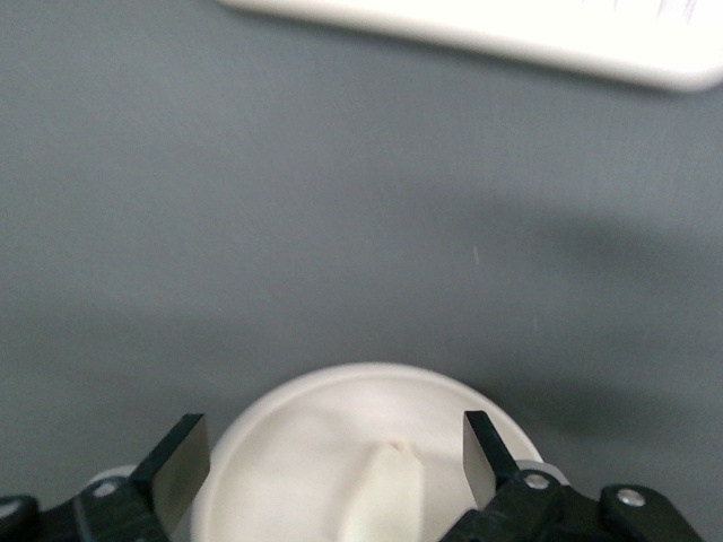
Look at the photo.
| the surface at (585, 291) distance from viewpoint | 25 cm |
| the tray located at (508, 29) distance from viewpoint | 24 cm |
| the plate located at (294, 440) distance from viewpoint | 26 cm |
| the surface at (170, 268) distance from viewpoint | 26 cm |
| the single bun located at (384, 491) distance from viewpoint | 25 cm |
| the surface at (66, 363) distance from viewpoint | 27 cm |
